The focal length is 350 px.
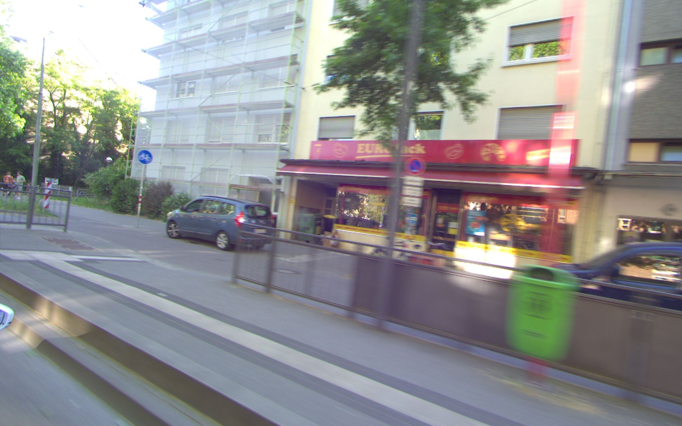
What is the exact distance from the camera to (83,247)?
7465 millimetres

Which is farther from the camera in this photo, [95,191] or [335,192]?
[95,191]

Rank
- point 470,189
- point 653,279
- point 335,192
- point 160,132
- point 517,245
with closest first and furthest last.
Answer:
point 653,279, point 470,189, point 517,245, point 335,192, point 160,132

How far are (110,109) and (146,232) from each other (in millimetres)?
34545

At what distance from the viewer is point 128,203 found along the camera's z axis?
21.0 meters

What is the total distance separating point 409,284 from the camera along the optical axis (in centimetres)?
412

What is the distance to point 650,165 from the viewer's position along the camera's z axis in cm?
1011

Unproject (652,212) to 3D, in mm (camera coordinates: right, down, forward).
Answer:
(8934, -294, 10107)

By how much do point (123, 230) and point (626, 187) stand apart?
16981 mm

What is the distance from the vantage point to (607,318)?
3178mm

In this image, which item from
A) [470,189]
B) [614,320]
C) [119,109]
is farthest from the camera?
[119,109]

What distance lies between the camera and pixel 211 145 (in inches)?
735

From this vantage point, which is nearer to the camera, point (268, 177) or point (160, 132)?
point (268, 177)

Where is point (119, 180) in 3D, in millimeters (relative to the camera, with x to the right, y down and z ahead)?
(-15679, -2848, 24632)

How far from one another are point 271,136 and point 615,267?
1577 cm

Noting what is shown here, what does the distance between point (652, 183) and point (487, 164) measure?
4.28m

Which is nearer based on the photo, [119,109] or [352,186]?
[352,186]

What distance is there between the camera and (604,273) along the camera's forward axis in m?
6.60

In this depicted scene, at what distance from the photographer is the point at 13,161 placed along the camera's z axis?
116ft

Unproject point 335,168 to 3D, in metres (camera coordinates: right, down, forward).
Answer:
(-0.29, -2.17, 14.67)

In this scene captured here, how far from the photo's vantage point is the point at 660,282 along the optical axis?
7.19 meters

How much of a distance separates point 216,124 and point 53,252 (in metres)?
15.3

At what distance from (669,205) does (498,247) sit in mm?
5751
